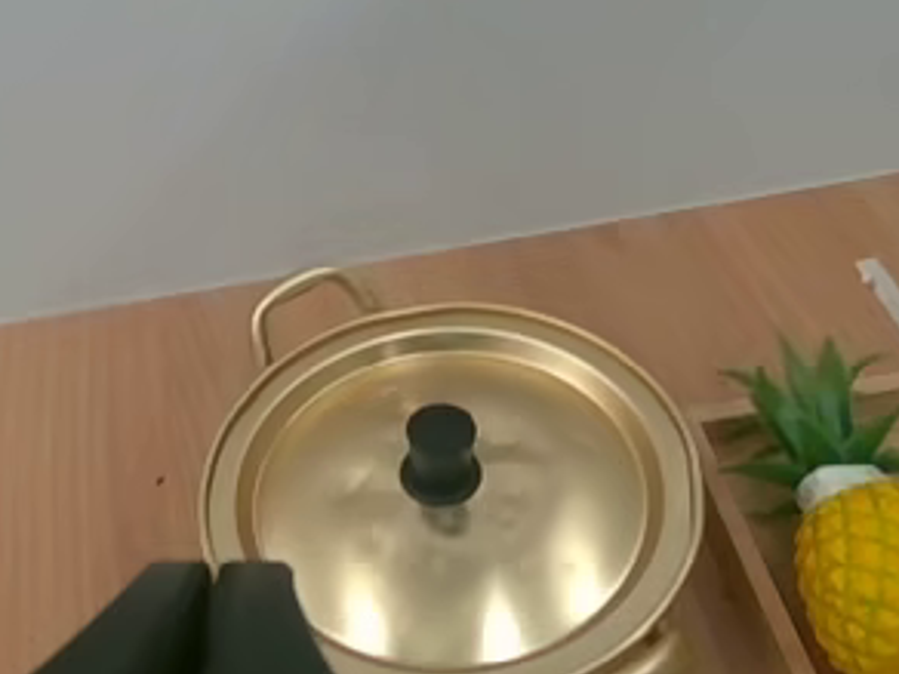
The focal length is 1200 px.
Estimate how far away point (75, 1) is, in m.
0.483
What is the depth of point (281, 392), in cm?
44.4
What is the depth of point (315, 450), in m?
0.425
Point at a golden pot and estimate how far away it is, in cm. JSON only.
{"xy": [469, 478], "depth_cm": 39.9}
